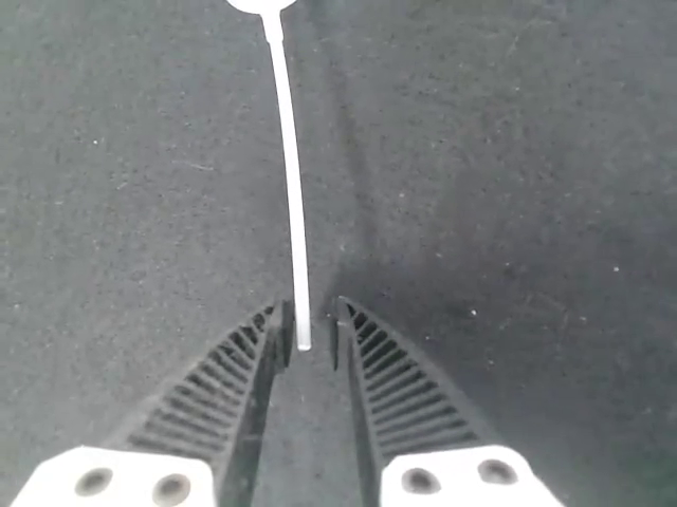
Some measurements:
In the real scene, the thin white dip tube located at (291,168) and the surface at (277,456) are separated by 8 centimetres, point to point.
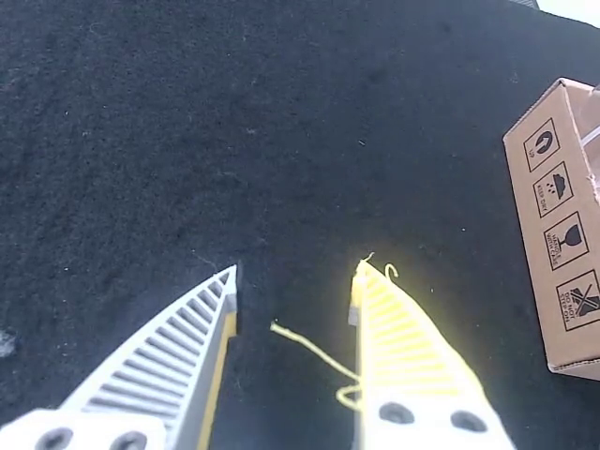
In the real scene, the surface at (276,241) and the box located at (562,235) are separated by 15 centimetres, point to point.
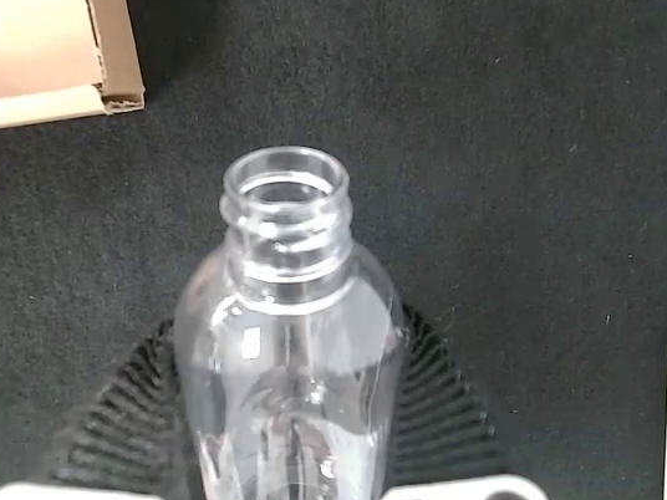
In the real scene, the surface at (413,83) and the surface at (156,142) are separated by 9 centimetres, point to point.
